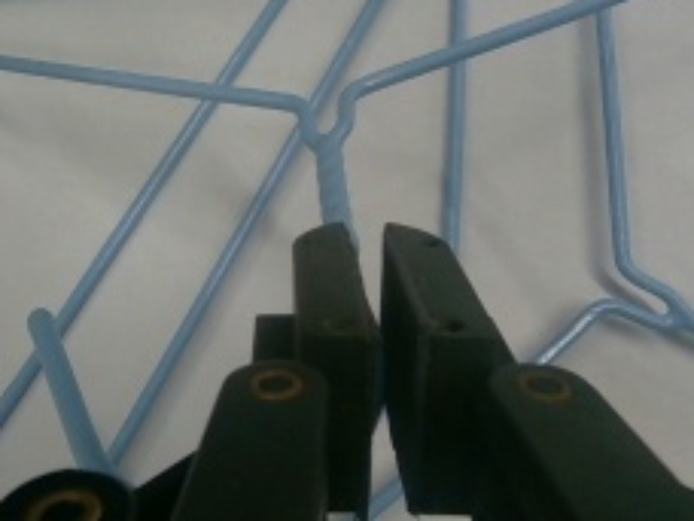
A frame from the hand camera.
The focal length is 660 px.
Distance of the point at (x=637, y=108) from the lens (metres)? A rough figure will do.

About 0.21 metres

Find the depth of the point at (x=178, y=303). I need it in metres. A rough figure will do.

About 0.20 metres

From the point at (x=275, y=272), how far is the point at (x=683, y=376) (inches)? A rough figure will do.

About 5 inches

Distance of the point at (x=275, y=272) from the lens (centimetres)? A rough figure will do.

About 20 centimetres

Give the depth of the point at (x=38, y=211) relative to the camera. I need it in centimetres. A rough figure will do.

About 20 centimetres

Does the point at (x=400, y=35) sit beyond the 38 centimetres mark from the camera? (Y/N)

N

